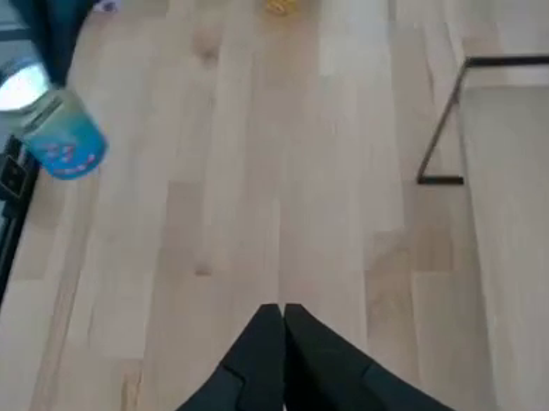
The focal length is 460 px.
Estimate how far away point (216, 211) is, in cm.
55.2
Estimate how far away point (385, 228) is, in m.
0.51
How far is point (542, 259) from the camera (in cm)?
32.5
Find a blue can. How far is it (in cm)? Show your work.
Pixel: (41, 107)
Edges: (22, 140), (75, 94)
Size in pixels = √((75 − 22)² + (140 − 94)²) = 70 px
Physical size ≈ 6.1 cm
Depth = focal length × physical size ÷ size in pixels = 460 × 6.1 ÷ 70 = 40.1 cm
